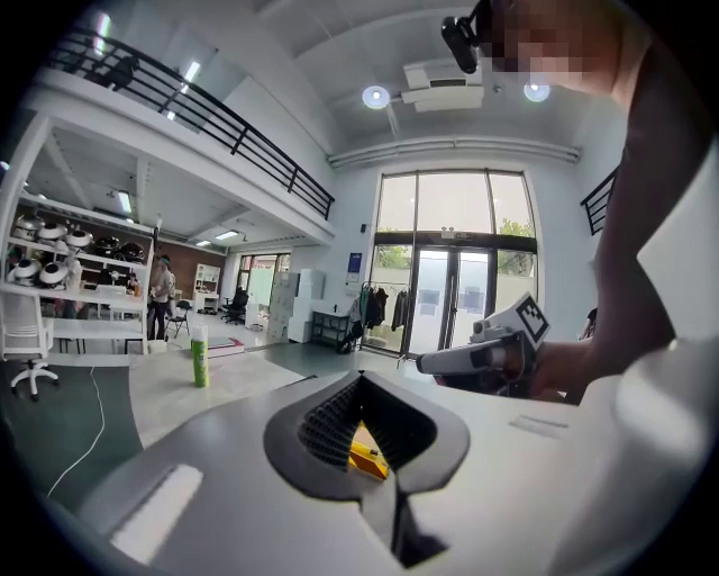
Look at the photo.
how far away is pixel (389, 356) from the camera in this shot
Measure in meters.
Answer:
Looks like 3.403 meters.
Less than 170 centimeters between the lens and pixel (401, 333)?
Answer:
no
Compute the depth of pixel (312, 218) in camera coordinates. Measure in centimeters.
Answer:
Approximately 333.0 centimeters.
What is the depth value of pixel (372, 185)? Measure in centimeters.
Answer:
It's 383.7 centimeters away.
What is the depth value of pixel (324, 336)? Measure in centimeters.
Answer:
Roughly 371.9 centimeters from the viewpoint.
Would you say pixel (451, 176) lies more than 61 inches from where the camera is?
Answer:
yes
